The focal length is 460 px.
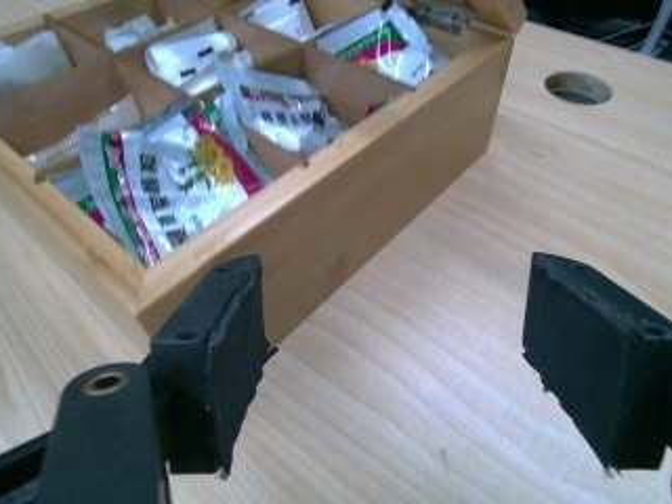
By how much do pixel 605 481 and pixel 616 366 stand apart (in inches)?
5.17

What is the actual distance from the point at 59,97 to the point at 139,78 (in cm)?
4.0

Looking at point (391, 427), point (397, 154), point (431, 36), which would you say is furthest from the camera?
point (431, 36)

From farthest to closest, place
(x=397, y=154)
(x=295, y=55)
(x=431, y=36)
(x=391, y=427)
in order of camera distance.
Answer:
1. (x=431, y=36)
2. (x=295, y=55)
3. (x=397, y=154)
4. (x=391, y=427)

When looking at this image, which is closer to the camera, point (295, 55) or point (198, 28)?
point (295, 55)

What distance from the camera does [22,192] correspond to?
17.0 cm

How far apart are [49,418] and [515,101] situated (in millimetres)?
337

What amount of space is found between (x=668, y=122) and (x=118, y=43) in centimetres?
36.4

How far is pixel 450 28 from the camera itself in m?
0.25

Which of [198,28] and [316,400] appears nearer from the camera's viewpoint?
[316,400]

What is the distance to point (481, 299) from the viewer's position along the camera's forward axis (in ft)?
0.72

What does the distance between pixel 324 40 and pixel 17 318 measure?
205 mm

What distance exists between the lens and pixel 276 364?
20.2 cm

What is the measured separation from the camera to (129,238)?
0.17 m

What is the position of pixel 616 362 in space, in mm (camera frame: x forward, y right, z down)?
(67, 43, 17)

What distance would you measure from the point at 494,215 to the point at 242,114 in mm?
146

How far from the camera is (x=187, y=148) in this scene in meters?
0.19

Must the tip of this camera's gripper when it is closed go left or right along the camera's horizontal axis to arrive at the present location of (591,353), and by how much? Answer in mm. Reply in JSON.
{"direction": "right", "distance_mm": 28}

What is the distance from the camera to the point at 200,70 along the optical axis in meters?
0.25

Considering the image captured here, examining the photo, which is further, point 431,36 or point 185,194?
point 431,36

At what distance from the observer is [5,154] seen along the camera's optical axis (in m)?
0.18

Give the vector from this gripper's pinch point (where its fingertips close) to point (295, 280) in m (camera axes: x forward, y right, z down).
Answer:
(0.079, -0.031, 0.005)

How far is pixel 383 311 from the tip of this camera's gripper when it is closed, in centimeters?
10.8

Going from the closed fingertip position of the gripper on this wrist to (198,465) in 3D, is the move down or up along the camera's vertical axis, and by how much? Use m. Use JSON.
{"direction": "down", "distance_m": 0.026}

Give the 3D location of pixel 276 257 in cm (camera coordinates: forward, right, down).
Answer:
(17.3, -2.2, 0.2)

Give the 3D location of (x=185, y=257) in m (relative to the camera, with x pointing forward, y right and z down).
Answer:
(0.146, -0.047, 0.002)

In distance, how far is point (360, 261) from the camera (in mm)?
229
